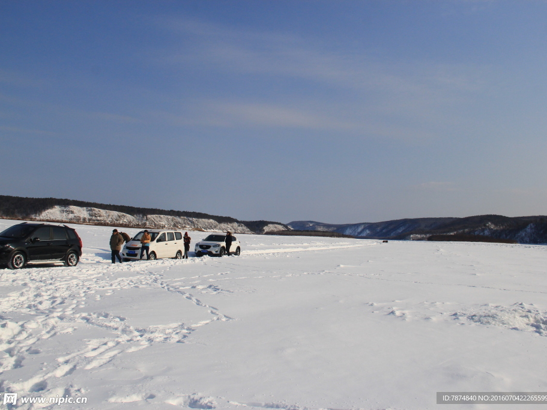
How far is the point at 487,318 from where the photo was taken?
845cm

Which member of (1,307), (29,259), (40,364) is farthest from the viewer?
(29,259)

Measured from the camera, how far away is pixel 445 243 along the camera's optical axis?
214ft

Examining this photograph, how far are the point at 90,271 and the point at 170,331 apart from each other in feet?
29.4

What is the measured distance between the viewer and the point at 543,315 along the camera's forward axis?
28.1 ft

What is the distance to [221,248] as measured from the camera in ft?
79.8

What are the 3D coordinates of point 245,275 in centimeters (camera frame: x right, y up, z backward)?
(-106, -266, -1495)

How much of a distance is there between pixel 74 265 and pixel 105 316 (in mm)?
10834

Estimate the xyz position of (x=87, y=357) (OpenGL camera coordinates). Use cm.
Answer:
(-266, -218, -565)

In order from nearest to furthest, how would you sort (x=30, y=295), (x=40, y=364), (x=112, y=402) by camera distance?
(x=112, y=402) → (x=40, y=364) → (x=30, y=295)

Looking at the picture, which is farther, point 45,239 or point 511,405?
point 45,239

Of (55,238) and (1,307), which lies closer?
(1,307)

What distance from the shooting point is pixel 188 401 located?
175 inches

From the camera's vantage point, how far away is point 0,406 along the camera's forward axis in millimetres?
4262

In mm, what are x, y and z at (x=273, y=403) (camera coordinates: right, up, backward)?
(0, -2248, -4504)

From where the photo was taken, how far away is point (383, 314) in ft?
29.1

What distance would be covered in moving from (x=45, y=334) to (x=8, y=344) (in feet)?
2.01

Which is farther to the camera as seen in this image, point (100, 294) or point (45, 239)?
point (45, 239)

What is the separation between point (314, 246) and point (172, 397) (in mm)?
40957

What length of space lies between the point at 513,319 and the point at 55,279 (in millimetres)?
12414

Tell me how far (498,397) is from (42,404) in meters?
5.24

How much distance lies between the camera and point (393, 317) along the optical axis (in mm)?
8631

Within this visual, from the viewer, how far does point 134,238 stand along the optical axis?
21.4m
